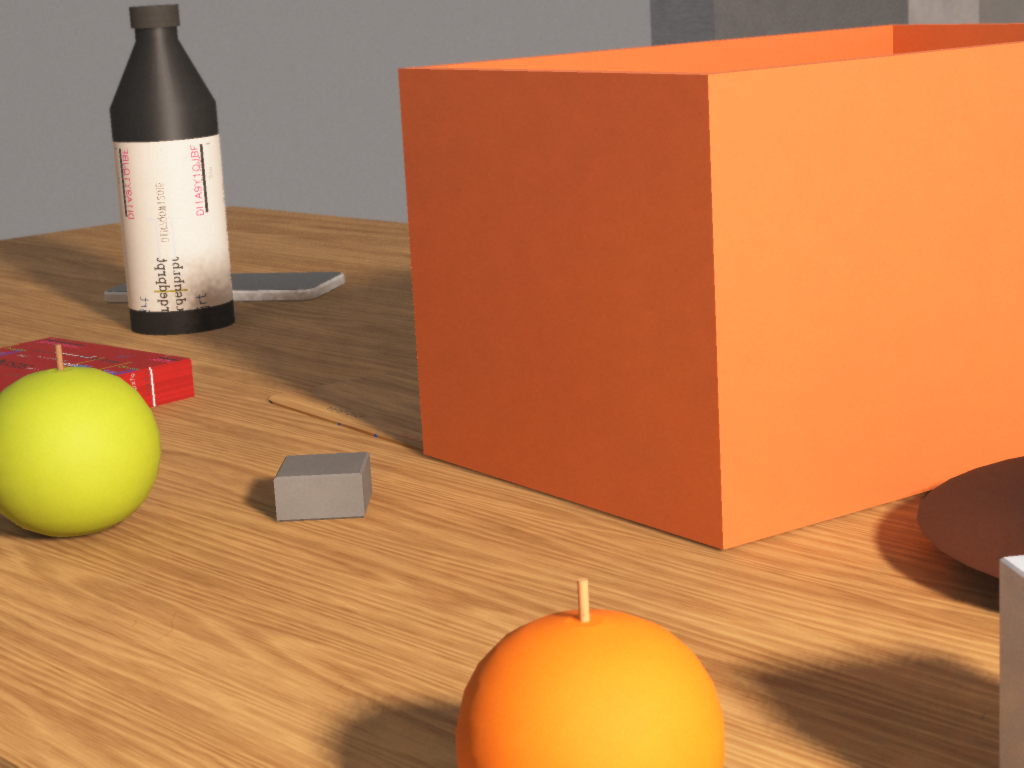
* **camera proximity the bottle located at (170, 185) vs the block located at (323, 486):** The block
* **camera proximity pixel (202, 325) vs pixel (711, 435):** Pixel (711, 435)
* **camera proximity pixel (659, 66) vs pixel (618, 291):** Pixel (618, 291)
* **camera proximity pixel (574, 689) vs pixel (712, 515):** Pixel (574, 689)
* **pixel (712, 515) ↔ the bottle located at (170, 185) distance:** 22.6in
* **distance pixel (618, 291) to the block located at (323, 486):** 5.7in
